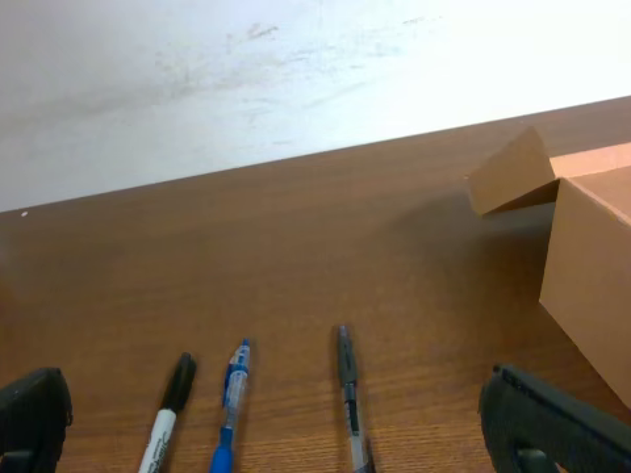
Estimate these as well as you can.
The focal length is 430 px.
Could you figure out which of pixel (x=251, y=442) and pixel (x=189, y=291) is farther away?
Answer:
pixel (x=189, y=291)
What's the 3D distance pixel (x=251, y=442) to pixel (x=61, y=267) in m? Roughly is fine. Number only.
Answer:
0.34
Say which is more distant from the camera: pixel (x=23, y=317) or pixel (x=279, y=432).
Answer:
pixel (x=23, y=317)
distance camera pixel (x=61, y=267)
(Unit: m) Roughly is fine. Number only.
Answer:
0.46
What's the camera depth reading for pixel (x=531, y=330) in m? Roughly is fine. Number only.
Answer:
0.29
